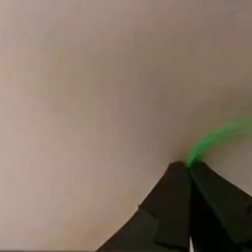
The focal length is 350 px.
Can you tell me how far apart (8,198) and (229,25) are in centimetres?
9.4

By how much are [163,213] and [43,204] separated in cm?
6.7

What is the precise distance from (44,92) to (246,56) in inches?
2.34

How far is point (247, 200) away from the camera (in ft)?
0.250

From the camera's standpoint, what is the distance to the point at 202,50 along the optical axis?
9.3 cm

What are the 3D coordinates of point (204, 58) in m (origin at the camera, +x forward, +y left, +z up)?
(0.094, -0.022, 0.018)

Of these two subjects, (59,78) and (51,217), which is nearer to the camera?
(59,78)

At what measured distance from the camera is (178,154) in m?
0.108

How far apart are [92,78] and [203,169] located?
0.042m

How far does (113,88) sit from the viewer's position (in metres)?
0.103

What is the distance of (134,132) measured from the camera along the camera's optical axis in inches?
4.24

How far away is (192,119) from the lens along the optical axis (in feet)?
0.336

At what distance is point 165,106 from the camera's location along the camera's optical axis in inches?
4.02

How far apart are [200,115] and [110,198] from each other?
43 millimetres

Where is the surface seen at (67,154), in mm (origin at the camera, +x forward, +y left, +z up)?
(115, 19, -9)

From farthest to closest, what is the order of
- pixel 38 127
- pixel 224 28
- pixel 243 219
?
pixel 38 127 > pixel 224 28 > pixel 243 219

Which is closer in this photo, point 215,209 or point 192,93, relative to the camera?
point 215,209

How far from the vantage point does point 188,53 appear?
94mm

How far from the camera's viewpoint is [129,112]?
105 mm

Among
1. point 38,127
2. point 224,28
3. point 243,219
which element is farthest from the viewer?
point 38,127

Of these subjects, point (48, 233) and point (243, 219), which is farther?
point (48, 233)

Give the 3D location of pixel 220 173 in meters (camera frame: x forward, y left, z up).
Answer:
(0.108, -0.030, -0.015)
